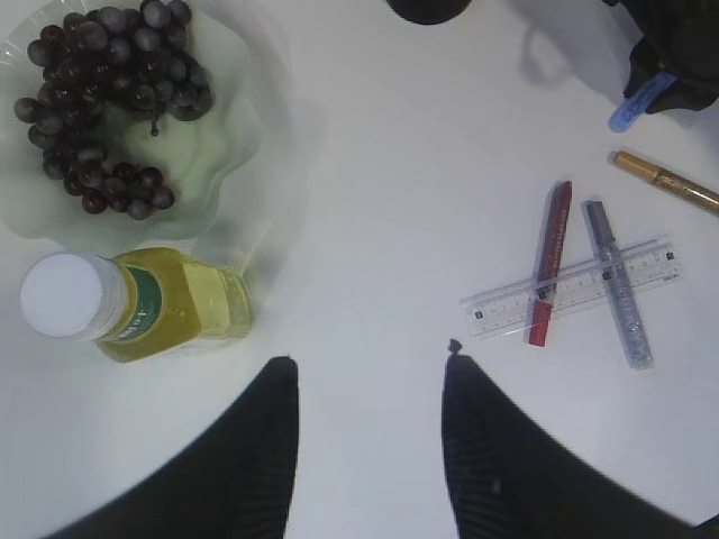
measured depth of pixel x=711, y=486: 41.0cm.
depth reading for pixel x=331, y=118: 46.8cm.
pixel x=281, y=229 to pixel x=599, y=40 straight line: 30.8cm.
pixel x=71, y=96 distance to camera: 41.5cm.
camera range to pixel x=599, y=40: 46.5cm.
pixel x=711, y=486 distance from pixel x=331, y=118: 40.7cm.
